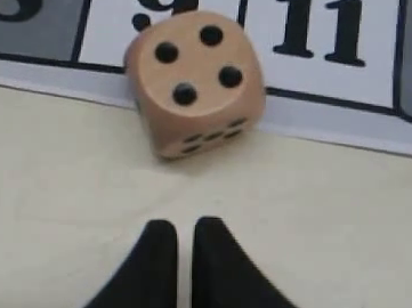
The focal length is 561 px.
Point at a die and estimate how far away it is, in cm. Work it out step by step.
Location: (193, 83)
Edges: (173, 17), (219, 143)
Apparent size = sqrt((219 - 173)**2 + (143 - 17)**2) = 134 px
True size ~ 3.4 cm
Depth = focal length * true size / apparent size = 561 * 3.4 / 134 = 14.2 cm
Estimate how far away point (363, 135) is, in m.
0.154
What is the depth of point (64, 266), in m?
0.143
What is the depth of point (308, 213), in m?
0.148
